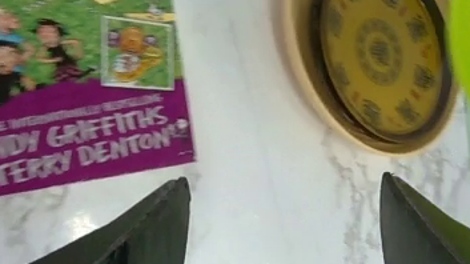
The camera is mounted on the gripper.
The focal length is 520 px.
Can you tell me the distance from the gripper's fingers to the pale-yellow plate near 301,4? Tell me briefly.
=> About 0.248 metres from the pale-yellow plate near 301,4.
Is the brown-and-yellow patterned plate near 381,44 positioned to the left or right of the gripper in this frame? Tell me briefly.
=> Going by the photo, right.
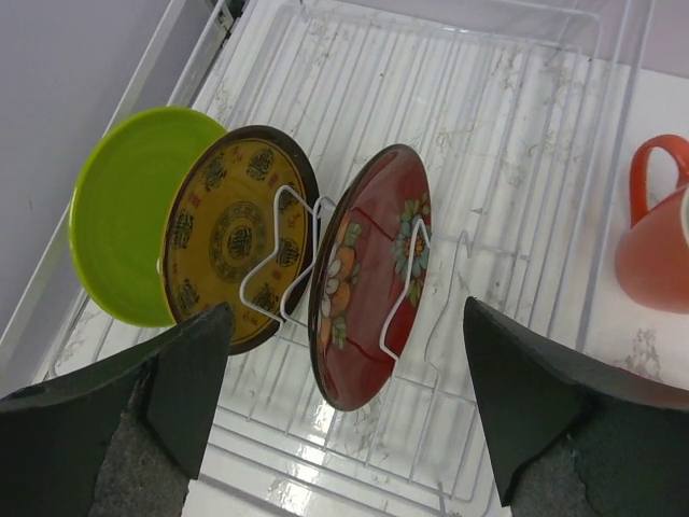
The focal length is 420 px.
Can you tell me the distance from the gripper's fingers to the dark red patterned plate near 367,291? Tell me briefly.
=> About 0.097 metres from the dark red patterned plate near 367,291.
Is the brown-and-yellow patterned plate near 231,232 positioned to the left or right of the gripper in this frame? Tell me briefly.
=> Going by the photo, left.
